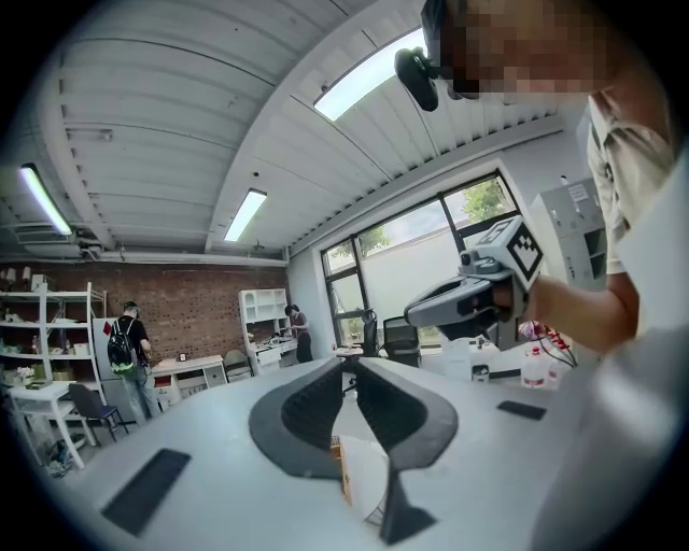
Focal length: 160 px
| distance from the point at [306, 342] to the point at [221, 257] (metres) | 2.22 |
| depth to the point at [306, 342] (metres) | 2.83 |
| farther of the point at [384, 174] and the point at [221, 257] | point at [221, 257] |
